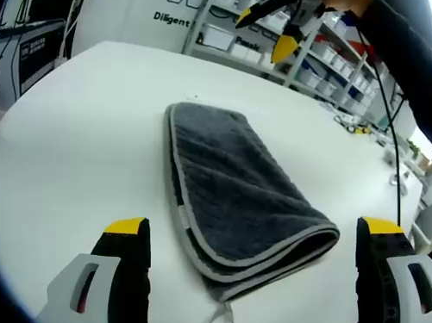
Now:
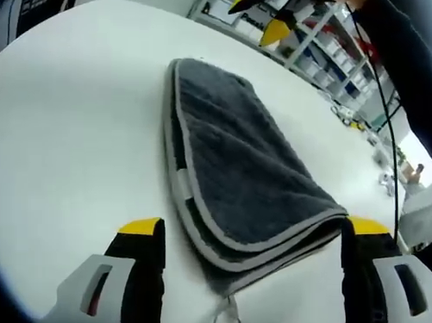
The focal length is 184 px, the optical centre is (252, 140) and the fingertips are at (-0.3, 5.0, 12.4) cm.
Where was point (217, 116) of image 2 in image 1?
[209, 156]
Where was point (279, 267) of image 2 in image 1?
[270, 280]
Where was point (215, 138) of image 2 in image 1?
[205, 177]
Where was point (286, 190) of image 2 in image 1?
[273, 213]
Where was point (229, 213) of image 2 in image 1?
[220, 237]
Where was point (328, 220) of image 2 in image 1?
[310, 236]
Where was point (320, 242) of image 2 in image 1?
[311, 255]
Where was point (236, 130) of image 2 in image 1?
[227, 166]
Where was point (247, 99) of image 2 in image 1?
[238, 133]
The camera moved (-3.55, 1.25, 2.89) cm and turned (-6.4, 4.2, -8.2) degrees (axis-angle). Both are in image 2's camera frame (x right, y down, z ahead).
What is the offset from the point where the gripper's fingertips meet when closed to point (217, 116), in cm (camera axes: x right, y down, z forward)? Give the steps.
In image 1: (209, 156)
Lens distortion: small
Corrected for the turn = (209, 156) rotated by (6.4, -4.2, 8.2) degrees = (194, 128)
Shift in x = 194 - 217 = -23 px
Pixels from centre = 194 - 252 = -58 px
Depth = (focal length * move right - pixels from centre * move ahead) / shift = (184 * (-3.55) - (-58) * 2.89) / (-23) = (-653.2 - (-167.62)) / (-23) = -485.58 / (-23) = 21.1 cm
Right of the camera = (x - centre x) * depth / focal length = (217 - 252) * 21.1 / 184 = -4.0 cm
Down from the camera = (y - centre y) * depth / focal length = (116 - 140) * 21.1 / 184 = -2.8 cm
From the fingertips = (right, down, depth) - fingertips = (-4.0, -2.8, 21.1) - (-0.3, 5.0, 12.4) = (-3.7, -7.8, 8.7) cm
Between the fingers? no
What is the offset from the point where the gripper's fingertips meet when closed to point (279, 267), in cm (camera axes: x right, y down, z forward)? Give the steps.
In image 1: (270, 280)
Lens distortion: too large to triangulate
Depth by eye ≈ 14.1 cm
Right of the camera ≈ 2.6 cm
Down from the camera ≈ 11.9 cm
From the fingertips = (right, down, depth) - fingertips = (2.6, 11.9, 14.1) - (-0.3, 5.0, 12.4) = (2.9, 6.9, 1.7) cm
Between the fingers? no
